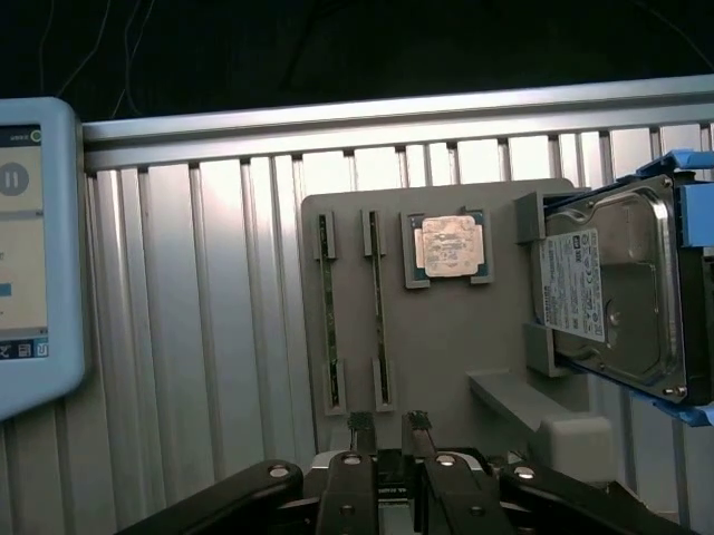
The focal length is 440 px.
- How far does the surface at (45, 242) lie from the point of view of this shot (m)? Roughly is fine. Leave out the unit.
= 0.30
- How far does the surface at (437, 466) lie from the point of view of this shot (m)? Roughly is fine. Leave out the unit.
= 0.10
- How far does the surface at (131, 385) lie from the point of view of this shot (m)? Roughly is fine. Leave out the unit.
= 0.34
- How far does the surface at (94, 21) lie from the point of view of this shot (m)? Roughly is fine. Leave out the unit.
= 1.19
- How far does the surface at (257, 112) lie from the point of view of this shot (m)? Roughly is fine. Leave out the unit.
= 0.34
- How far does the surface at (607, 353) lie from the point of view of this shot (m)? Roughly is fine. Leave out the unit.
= 0.23
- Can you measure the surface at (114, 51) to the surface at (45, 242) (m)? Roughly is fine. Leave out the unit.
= 1.14
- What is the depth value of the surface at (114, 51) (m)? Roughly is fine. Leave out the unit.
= 1.18
